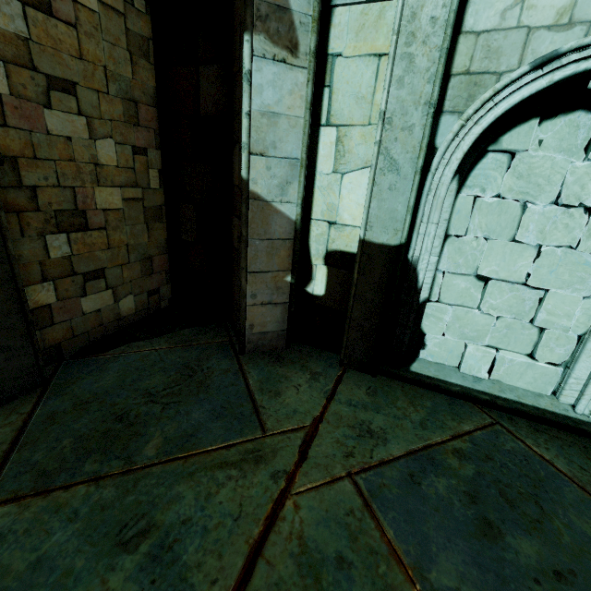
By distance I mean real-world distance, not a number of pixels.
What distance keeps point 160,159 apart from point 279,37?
273 cm

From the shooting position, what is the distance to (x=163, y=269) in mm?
5586

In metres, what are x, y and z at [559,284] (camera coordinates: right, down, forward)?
(3.37, -0.14, 3.78)

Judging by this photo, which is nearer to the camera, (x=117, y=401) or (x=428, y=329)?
(x=117, y=401)

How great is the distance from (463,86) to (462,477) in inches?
166

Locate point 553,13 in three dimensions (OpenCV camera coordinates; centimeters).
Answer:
(252, -276, 289)

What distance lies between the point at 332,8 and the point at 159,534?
5.65m

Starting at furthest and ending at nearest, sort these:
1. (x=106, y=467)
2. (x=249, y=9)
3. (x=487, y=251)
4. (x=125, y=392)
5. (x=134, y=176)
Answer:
(x=134, y=176) → (x=487, y=251) → (x=125, y=392) → (x=249, y=9) → (x=106, y=467)

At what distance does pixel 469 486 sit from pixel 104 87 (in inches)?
253

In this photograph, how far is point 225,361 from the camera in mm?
4512

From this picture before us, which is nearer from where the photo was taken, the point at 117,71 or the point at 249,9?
the point at 249,9

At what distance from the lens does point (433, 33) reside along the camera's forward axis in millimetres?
3016

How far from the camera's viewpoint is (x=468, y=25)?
3148mm

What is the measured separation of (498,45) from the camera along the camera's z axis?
311 cm

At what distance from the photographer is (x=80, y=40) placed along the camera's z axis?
11.8 feet

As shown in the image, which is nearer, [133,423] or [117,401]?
[133,423]

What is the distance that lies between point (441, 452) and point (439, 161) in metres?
3.38

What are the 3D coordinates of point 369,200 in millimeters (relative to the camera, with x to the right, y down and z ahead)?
(936, -1192, 3721)

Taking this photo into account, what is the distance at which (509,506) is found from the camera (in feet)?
9.05

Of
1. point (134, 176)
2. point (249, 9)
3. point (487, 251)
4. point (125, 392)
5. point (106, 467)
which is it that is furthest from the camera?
point (134, 176)

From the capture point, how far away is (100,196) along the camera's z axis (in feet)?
13.8

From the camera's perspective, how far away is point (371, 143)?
12.5 ft

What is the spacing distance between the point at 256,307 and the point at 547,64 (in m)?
4.32
